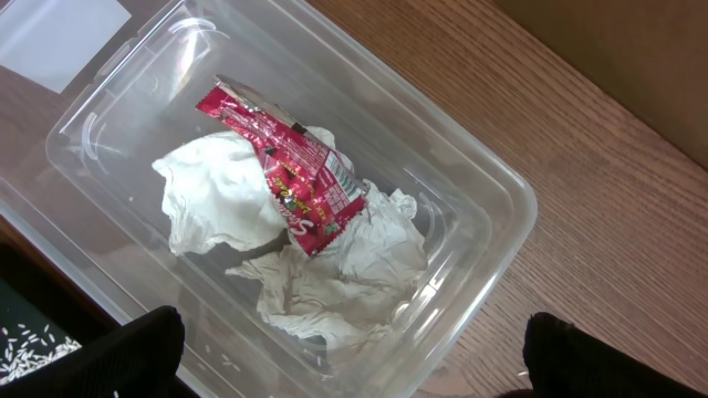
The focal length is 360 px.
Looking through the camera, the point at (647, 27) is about 23.7 cm away.
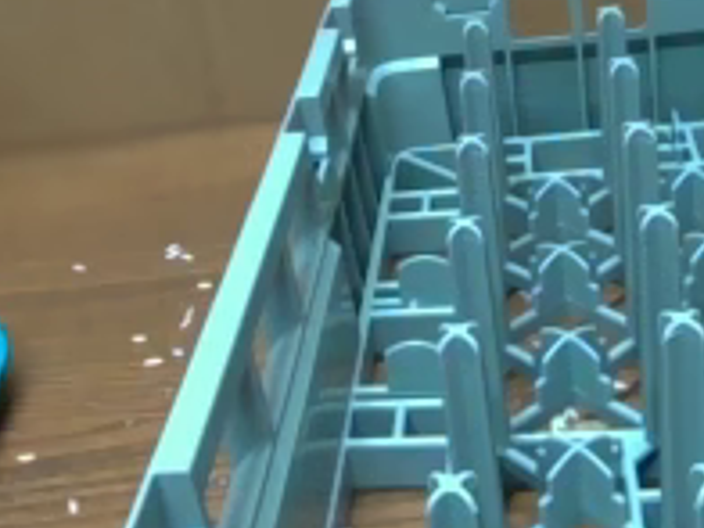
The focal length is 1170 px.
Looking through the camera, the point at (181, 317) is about 48.2 cm away.
